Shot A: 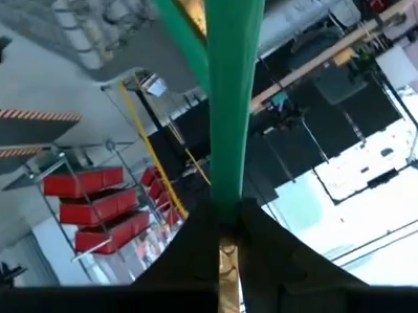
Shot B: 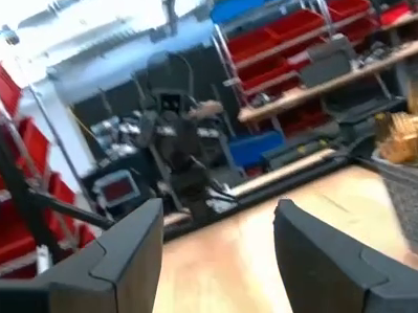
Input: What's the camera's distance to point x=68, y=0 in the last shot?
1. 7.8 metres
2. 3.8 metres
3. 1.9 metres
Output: 2. 3.8 metres
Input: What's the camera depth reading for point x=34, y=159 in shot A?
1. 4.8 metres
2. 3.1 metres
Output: 2. 3.1 metres
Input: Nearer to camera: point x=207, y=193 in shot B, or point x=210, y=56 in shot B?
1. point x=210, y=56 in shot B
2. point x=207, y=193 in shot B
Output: 2. point x=207, y=193 in shot B
